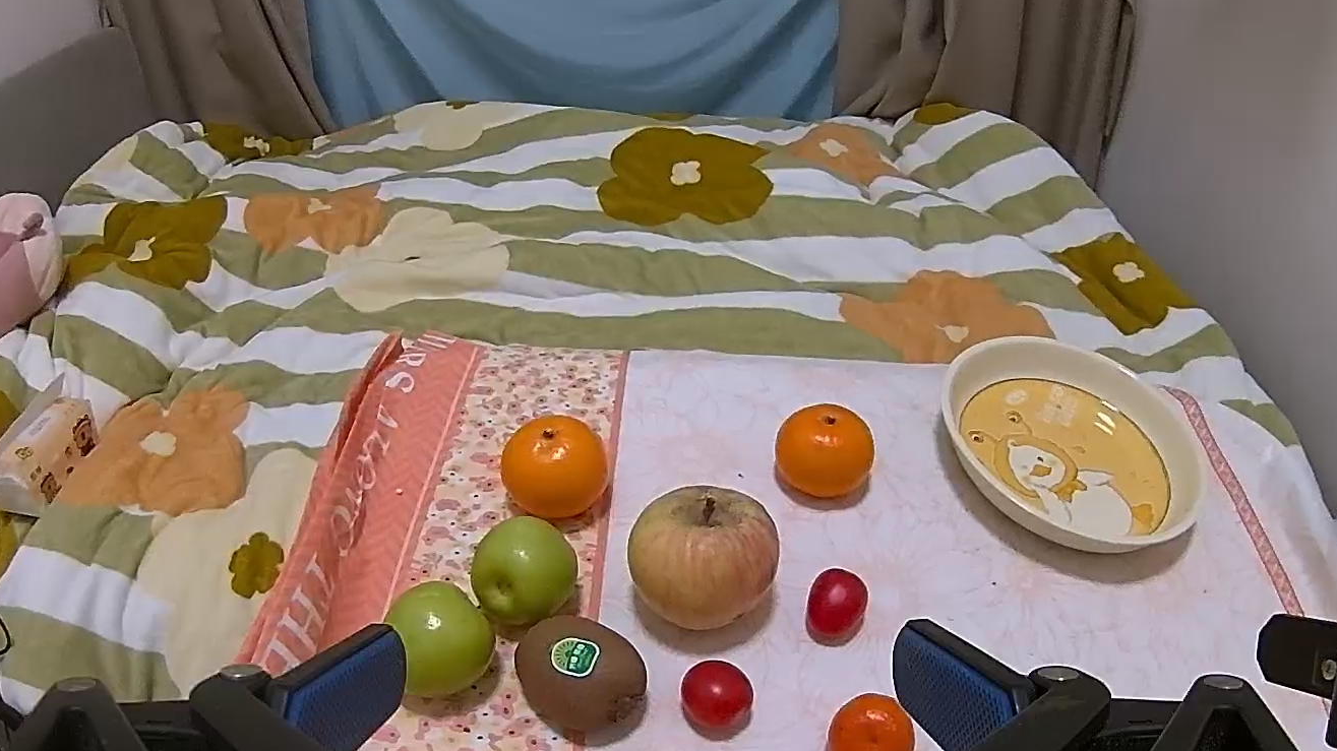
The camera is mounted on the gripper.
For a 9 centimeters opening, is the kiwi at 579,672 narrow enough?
Yep.

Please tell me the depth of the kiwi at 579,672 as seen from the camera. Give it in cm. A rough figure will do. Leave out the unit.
32

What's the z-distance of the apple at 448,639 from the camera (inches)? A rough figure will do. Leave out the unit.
13

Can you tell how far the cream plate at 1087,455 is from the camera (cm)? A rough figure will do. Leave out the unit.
46

